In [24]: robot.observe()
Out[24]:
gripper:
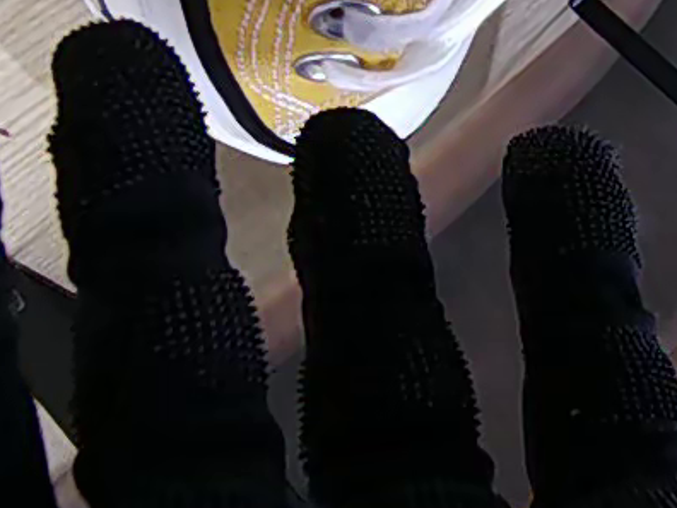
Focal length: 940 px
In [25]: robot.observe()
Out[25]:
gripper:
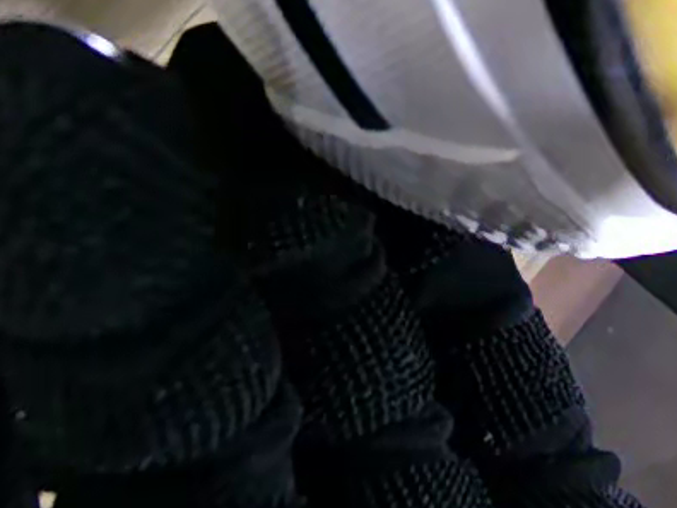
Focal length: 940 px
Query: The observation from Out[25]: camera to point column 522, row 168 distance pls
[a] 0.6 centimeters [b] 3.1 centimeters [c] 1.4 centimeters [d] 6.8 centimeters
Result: d
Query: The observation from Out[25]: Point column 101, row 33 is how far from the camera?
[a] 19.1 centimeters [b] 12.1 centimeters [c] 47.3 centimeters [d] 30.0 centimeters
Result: b
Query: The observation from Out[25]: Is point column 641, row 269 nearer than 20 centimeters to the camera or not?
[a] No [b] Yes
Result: a
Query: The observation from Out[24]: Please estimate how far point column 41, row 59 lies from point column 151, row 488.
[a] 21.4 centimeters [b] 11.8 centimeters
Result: b
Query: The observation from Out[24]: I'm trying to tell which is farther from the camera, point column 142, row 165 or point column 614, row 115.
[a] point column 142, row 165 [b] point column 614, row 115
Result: b
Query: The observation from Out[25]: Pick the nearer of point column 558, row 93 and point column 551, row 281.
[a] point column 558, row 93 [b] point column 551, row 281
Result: a
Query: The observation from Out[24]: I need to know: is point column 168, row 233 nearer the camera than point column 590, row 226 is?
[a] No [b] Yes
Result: b
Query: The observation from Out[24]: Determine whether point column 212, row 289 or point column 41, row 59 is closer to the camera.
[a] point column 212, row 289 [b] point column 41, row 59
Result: a
